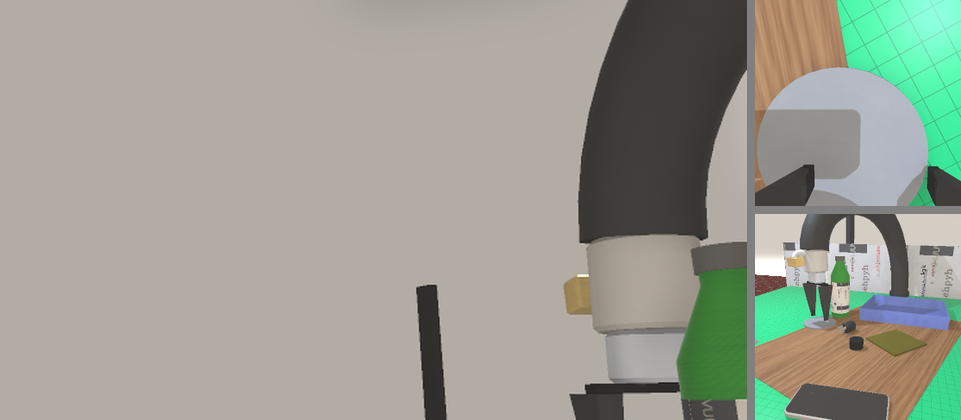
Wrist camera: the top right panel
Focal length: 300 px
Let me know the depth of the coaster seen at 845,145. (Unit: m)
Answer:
About 0.166 m.
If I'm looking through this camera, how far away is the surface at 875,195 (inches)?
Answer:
About 6.6 in.
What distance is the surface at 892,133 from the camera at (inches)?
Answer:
About 6.4 in.
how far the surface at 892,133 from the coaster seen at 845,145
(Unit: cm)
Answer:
About 2.6 cm.
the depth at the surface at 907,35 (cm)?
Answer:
About 16.0 cm.
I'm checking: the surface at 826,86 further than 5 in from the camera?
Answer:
Yes.
